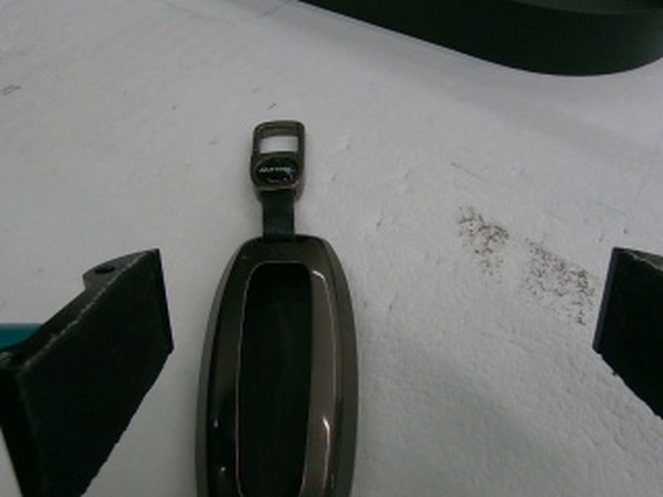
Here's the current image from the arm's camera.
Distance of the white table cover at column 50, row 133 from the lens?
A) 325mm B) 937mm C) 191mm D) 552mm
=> C
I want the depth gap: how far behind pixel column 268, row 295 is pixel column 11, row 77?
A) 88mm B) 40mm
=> A
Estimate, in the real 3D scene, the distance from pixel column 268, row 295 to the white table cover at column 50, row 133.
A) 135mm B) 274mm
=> A
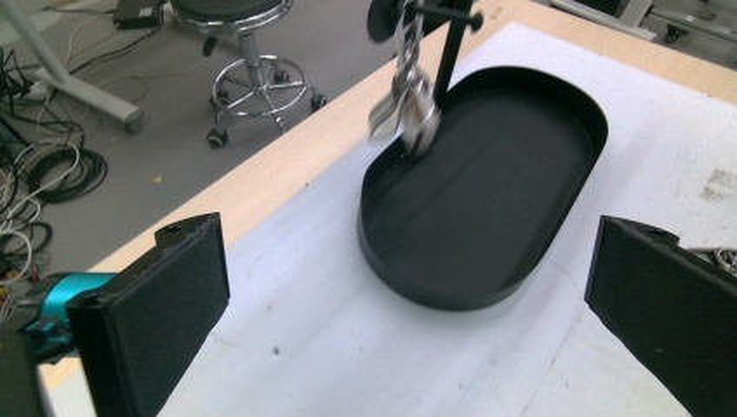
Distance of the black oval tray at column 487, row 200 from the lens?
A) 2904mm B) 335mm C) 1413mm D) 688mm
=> B
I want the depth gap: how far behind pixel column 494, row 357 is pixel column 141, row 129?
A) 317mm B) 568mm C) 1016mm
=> C
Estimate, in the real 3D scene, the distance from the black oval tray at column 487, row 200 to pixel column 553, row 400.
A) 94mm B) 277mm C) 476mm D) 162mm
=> D
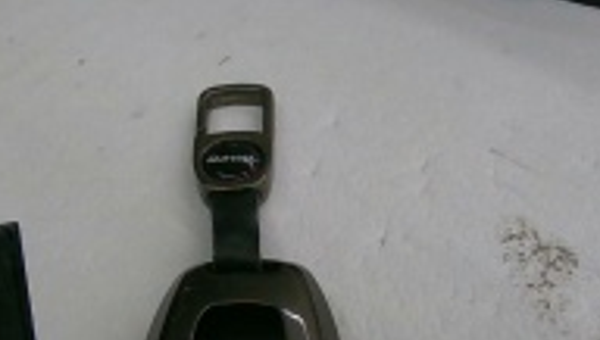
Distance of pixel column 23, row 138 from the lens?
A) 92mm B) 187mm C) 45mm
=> B
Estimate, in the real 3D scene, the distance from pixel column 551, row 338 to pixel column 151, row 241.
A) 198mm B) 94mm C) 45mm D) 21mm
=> B
